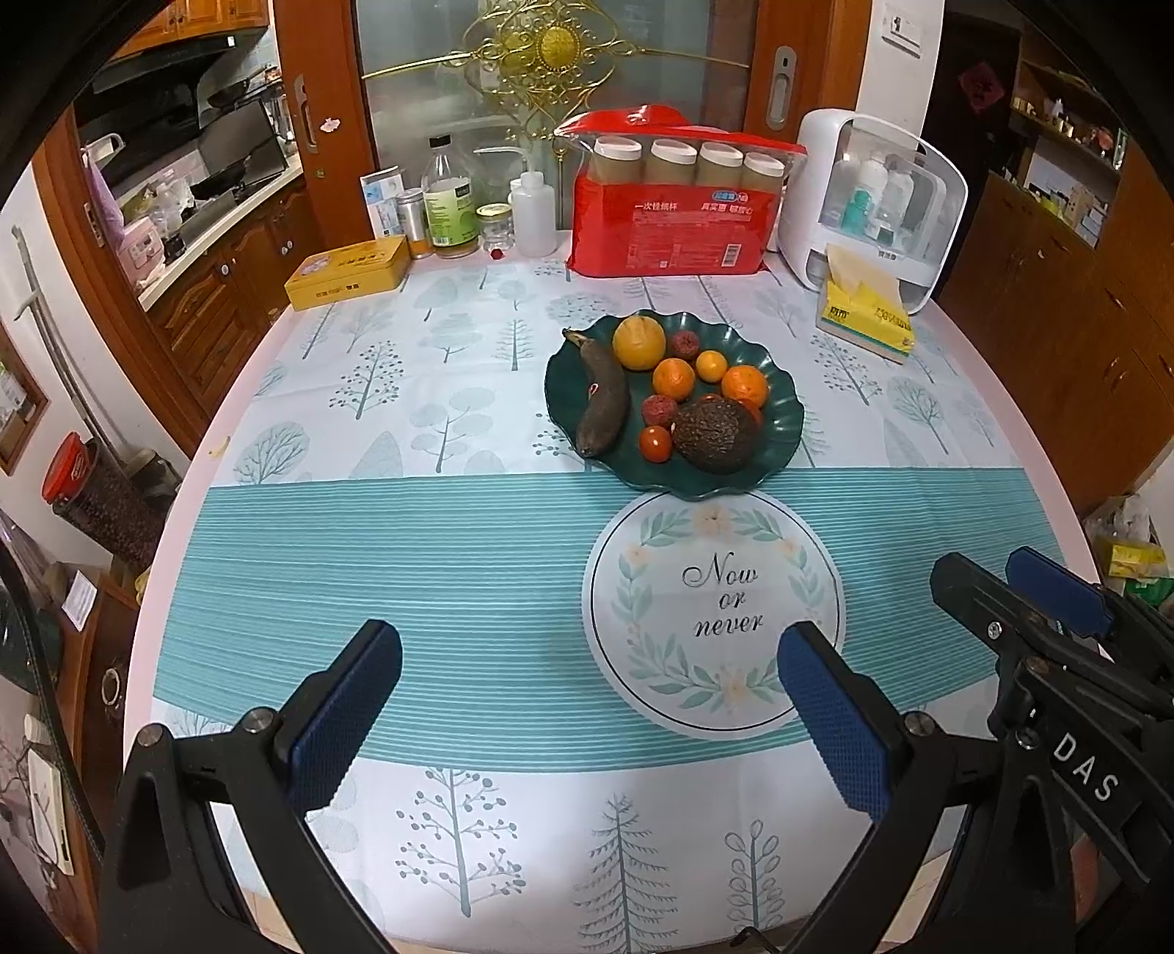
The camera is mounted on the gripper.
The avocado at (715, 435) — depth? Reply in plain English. The z-distance from the camera to the avocado at (715, 435) is 32.9 cm.
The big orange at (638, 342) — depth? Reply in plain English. The z-distance from the camera to the big orange at (638, 342) is 40.3 cm.
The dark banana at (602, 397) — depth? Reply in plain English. The z-distance from the camera to the dark banana at (602, 397) is 37.2 cm.
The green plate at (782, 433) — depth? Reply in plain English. The z-distance from the camera to the green plate at (782, 433) is 37.6 cm.
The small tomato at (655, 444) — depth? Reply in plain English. The z-distance from the camera to the small tomato at (655, 444) is 35.9 cm.
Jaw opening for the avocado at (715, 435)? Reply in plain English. The avocado at (715, 435) is roughly 6.8 cm across.
